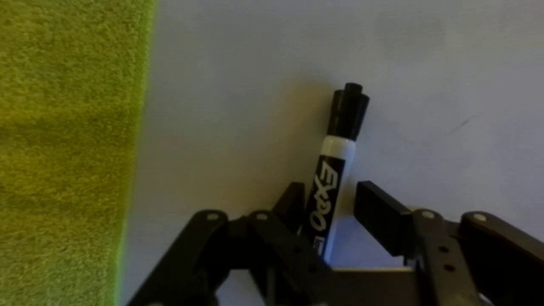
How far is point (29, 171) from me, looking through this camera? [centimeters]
15.7
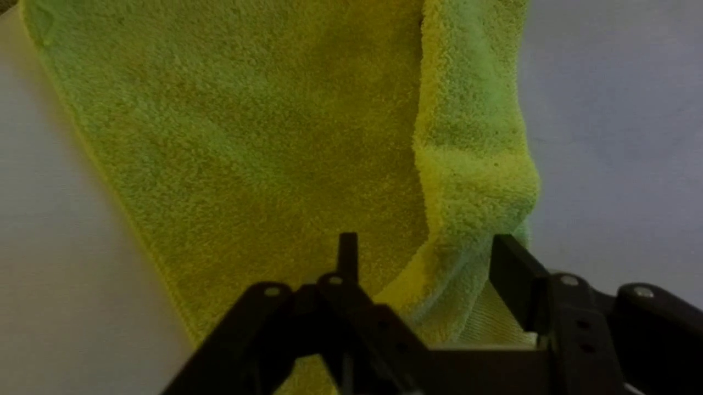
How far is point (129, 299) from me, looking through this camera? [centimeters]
21.1
